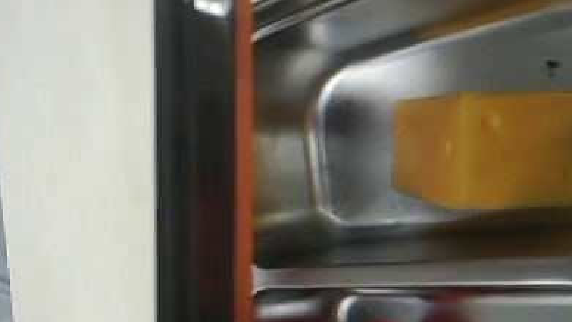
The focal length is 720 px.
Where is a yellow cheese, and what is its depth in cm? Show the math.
Location: (471, 152)
Endpoints: (496, 92), (497, 207)
Size in the image = sqrt((497 - 496)^2 + (207 - 92)^2) = 115 px
Actual size: about 3.2 cm
Distance = focal length * actual size / size in the image = 720 * 3.2 / 115 = 20.0 cm
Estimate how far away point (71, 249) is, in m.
0.45
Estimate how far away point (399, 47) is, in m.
0.26
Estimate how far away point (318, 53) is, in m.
0.26
